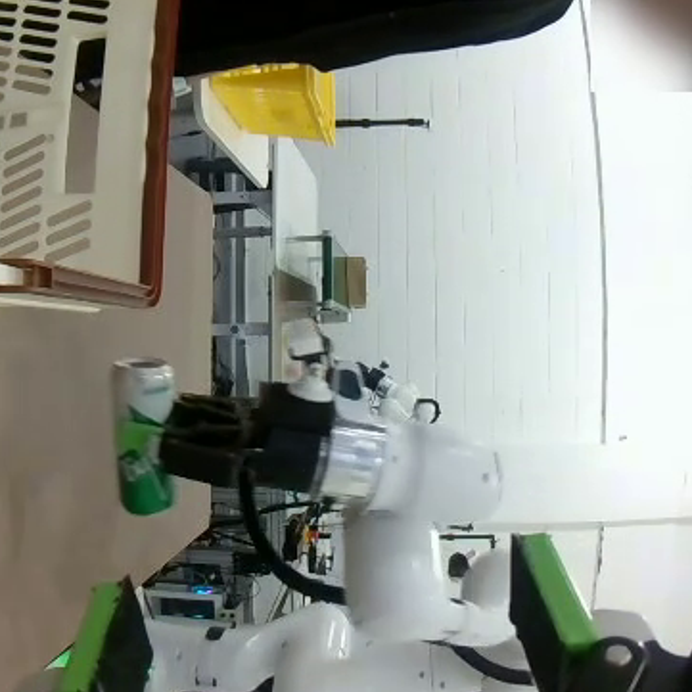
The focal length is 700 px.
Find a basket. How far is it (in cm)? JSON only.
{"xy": [286, 100], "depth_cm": 118.8}
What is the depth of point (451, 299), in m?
4.50
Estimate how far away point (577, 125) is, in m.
4.27
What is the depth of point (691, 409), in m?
4.13
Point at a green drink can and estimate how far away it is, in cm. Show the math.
Location: (144, 386)
Edges: (141, 358), (151, 511)
Size in pixels = √((151 − 141)² + (511 − 358)²) = 153 px
Actual size ≈ 13.5 cm
Depth = focal length × actual size / size in pixels = 700 × 13.5 / 153 = 61.8 cm
